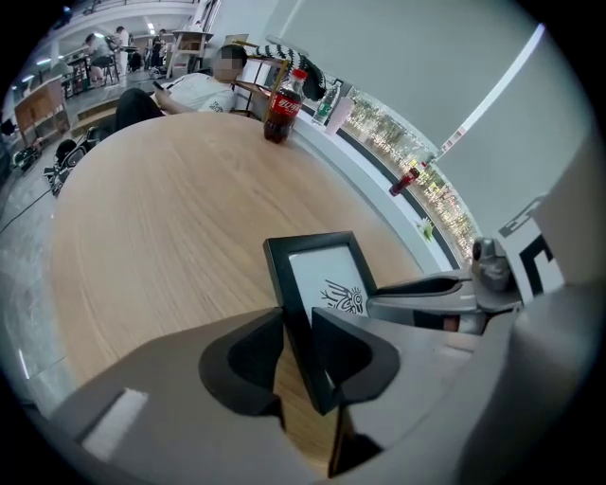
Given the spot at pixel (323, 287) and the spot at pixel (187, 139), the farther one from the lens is the spot at pixel (187, 139).
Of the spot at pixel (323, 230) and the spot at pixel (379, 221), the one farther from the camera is the spot at pixel (379, 221).
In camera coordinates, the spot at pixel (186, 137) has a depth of 18.9 centimeters.
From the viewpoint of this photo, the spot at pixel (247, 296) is 12.2 centimeters away.
